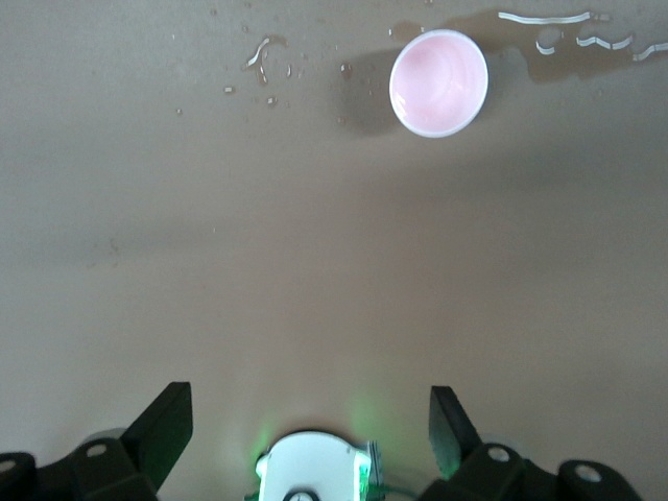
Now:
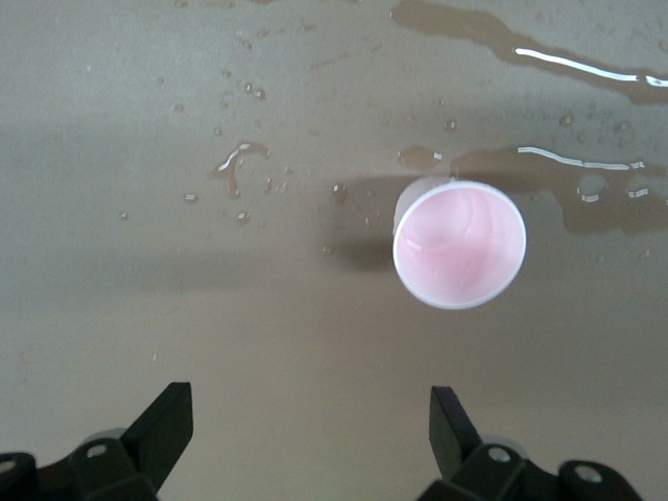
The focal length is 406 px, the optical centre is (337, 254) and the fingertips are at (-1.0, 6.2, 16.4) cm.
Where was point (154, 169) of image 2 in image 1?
[199, 68]
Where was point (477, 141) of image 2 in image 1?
[452, 10]
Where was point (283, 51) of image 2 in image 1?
out of view
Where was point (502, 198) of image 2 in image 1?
[467, 41]
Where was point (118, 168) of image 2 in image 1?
[171, 71]
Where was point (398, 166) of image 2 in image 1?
[390, 41]
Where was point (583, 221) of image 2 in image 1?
[545, 72]
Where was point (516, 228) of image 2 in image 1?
[481, 67]
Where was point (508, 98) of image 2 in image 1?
out of view
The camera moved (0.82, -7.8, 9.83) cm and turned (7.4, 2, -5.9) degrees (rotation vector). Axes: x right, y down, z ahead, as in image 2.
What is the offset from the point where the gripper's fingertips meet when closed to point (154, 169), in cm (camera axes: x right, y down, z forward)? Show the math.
Match in image 1: (199, 68)
Lens distortion: small
Without the rotation = (199, 68) rotated by (-7.4, -2, 5.9) degrees = (207, 113)
Shift in y = 113 - 169 = -56 px
Pixels from centre = 113 - 254 = -141 px
Depth = (focal length * move down - pixels from centre * move ahead) / shift = (406 * (-7.8) - (-141) * 9.83) / (-56) = (-3166.8 - (-1386.03)) / (-56) = -1780.77 / (-56) = 31.8 cm
Right of the camera = (x - centre x) * depth / focal length = (154 - 337) * 31.8 / 406 = -14.3 cm
Down from the camera = (y - centre y) * depth / focal length = (169 - 254) * 31.8 / 406 = -6.7 cm
From the fingertips = (right, down, depth) - fingertips = (-14.3, -6.7, 31.8) - (-1.0, 6.2, 16.4) = (-13.3, -12.9, 15.4) cm
Would closing now pinch that exact spot? no
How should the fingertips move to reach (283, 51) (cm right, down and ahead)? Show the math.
Match in image 1: out of view, so can't triangulate
Estimated depth: about 27.6 cm
Right of the camera = (x - centre x) * depth / focal length = (283 - 337) * 27.6 / 406 = -3.7 cm
Down from the camera = (y - centre y) * depth / focal length = (51 - 254) * 27.6 / 406 = -13.8 cm
From the fingertips = (right, down, depth) - fingertips = (-3.7, -13.8, 27.6) - (-1.0, 6.2, 16.4) = (-2.7, -20.0, 11.2) cm
Would closing now pinch that exact spot? no
